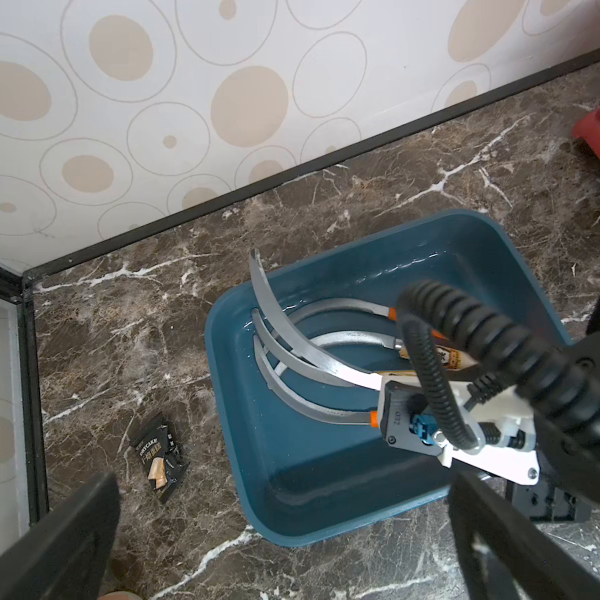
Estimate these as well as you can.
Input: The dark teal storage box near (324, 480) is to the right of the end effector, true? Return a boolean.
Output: true
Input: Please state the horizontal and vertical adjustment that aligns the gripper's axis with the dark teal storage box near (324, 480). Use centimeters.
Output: 4.3 centimeters right, 24.5 centimeters down
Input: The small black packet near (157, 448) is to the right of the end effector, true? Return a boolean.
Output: false
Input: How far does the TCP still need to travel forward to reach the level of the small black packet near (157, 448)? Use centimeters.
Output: 20.9 centimeters
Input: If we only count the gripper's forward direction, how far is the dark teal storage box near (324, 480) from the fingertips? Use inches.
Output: 7.2 inches
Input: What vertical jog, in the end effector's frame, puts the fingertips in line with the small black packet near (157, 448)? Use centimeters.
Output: 22.9 centimeters down
